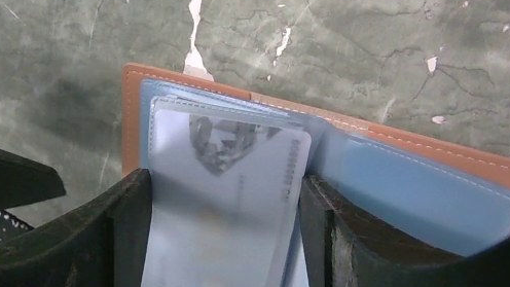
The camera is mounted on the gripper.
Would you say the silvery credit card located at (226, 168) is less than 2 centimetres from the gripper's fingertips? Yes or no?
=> Yes.
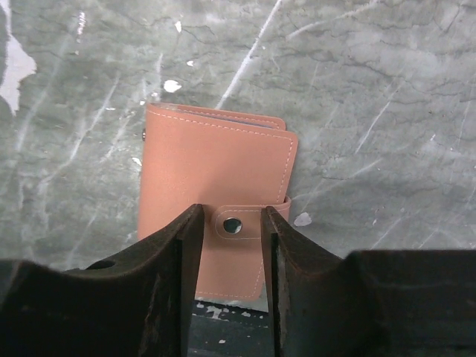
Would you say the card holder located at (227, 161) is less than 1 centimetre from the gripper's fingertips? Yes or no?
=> No.
